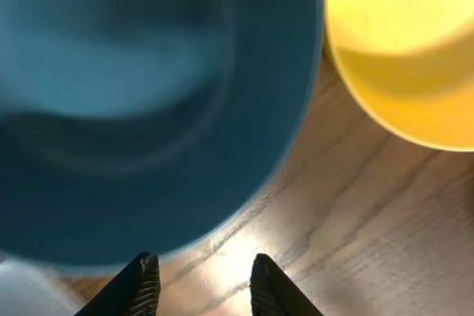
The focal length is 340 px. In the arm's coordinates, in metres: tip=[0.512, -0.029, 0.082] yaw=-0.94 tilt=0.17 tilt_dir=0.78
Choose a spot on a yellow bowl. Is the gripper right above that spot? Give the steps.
Yellow bowl: pixel (432, 32)
Spot straight below the gripper: (203, 232)
Gap right in the image ≈ 0.105 m
Gap up in the image ≈ 0.076 m
Image right, in the arm's axes = (cos(yaw), sin(yaw)) = (cos(-0.94), sin(-0.94)) = (0.590, -0.808)
Image up, in the arm's axes = (-sin(yaw), cos(yaw)) = (0.808, 0.590)
Move = gap right · image right + gap up · image up = 0.105 · (0.590, -0.808) + 0.076 · (0.808, 0.590) = (0.123, -0.040) m
Target = tip + move = (0.512, -0.029) + (0.123, -0.040) = (0.635, -0.069) m
Distance to move = √(0.123² + (-0.040)²) = 0.129 m
Lined up (within 0.02 m)? 0.129 ≥ 0.02, so no
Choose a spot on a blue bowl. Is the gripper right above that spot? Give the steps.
Blue bowl: pixel (93, 97)
Spot straight below the gripper: (203, 232)
Gap right in the image ≈ -0.059 m
Gap up in the image ≈ 0.044 m
Image right, in the arm's axes = (cos(yaw), sin(yaw)) = (cos(-0.94), sin(-0.94)) = (0.590, -0.808)
Image up, in the arm's axes = (-sin(yaw), cos(yaw)) = (0.808, 0.590)
Move = gap right · image right + gap up · image up = -0.059 · (0.590, -0.808) + 0.044 · (0.808, 0.590) = (0.001, 0.074) m
Target = tip + move = (0.512, -0.029) + (0.001, 0.074) = (0.513, 0.045) m
Distance to move = √(0.001² + 0.074²) = 0.074 m
Lined up (within 0.02 m)? 0.074 ≥ 0.02, so no
